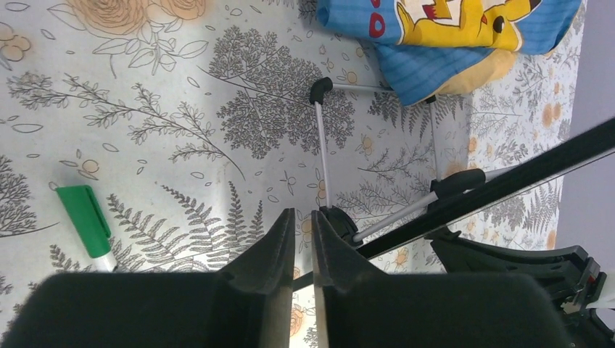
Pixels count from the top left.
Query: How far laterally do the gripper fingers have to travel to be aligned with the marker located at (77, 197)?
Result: 11.9 centimetres to the left to line up with the marker located at (77, 197).
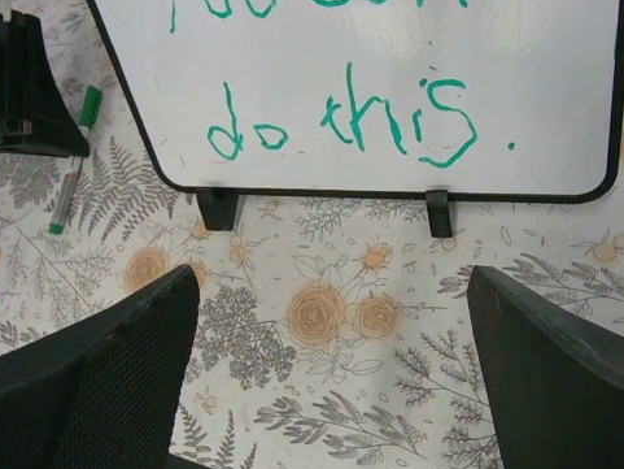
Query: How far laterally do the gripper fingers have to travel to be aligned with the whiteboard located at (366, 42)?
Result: 1.5 centimetres to the right to line up with the whiteboard located at (366, 42).
